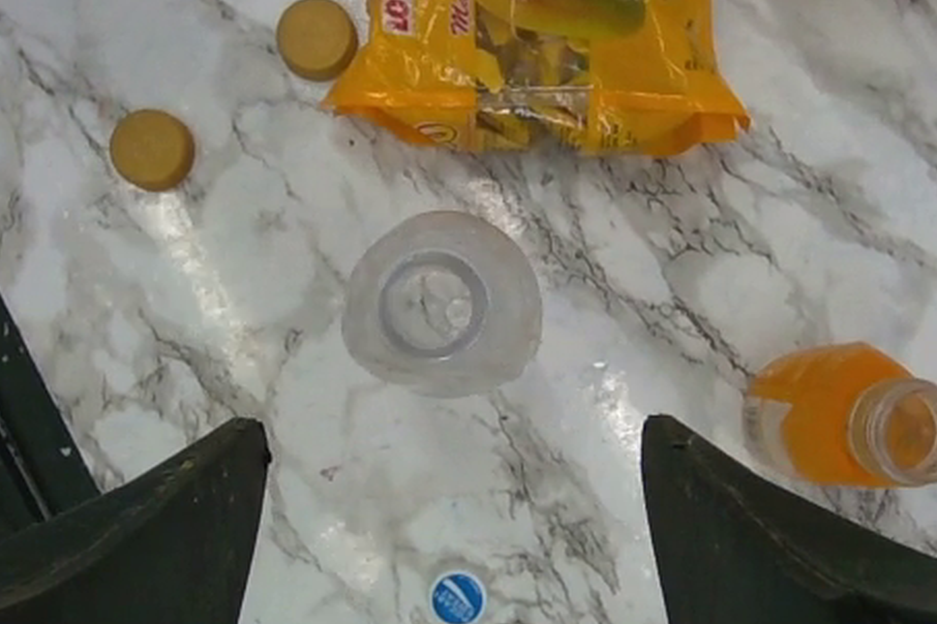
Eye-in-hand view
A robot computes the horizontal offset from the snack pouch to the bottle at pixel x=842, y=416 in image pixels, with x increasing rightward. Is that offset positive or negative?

Positive.

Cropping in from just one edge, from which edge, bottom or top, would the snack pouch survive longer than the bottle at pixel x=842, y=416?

Bottom.

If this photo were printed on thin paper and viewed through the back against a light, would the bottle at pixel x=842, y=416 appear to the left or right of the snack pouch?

Left.

